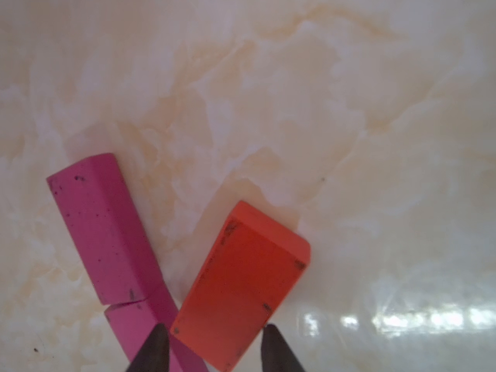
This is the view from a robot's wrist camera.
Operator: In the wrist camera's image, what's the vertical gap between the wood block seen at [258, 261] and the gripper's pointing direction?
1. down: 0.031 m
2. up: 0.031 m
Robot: 2.
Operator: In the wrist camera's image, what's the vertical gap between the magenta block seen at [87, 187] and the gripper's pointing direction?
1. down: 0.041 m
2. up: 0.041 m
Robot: 2.
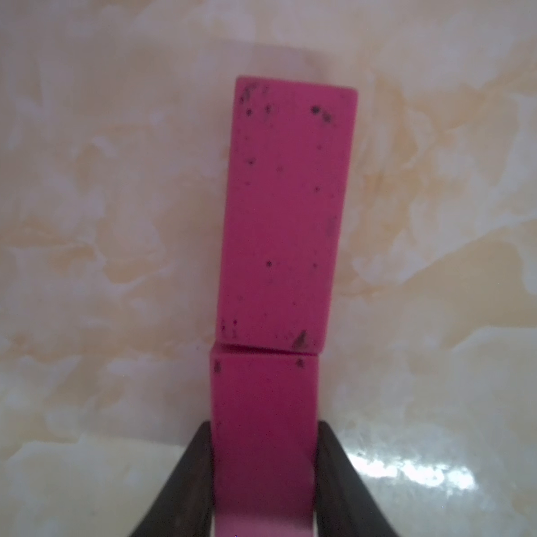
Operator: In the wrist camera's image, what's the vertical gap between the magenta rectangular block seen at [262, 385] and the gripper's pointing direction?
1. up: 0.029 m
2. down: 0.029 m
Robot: 1.
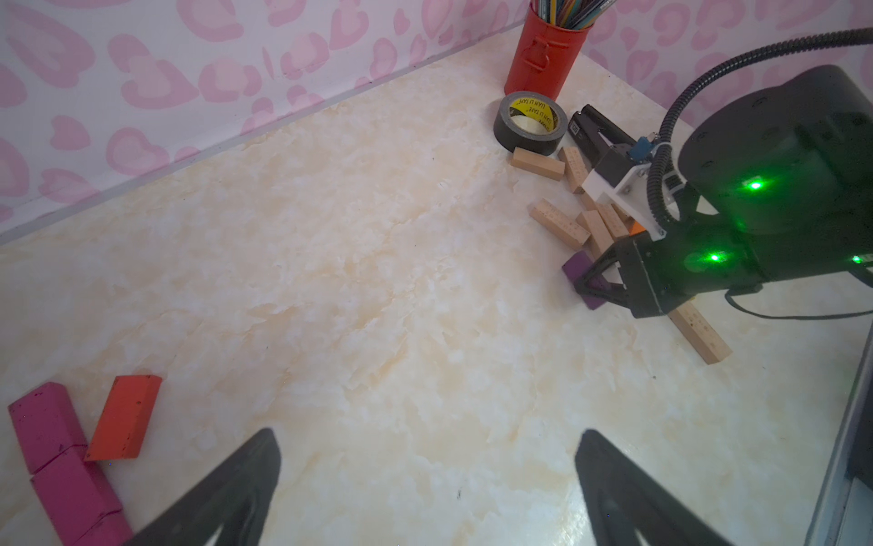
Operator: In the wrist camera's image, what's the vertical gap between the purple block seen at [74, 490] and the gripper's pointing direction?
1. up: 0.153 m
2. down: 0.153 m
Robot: 2.
